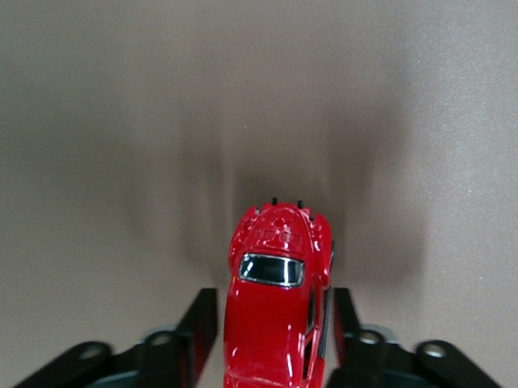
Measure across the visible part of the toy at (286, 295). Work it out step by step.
Physical size: about 4.2 cm
Endpoints: (228, 291), (329, 298)
Apparent size = sqrt((329 - 228)^2 + (298 - 291)^2) = 101 px
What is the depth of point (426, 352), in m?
0.104
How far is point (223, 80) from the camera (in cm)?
16.2
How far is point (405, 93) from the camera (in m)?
0.148
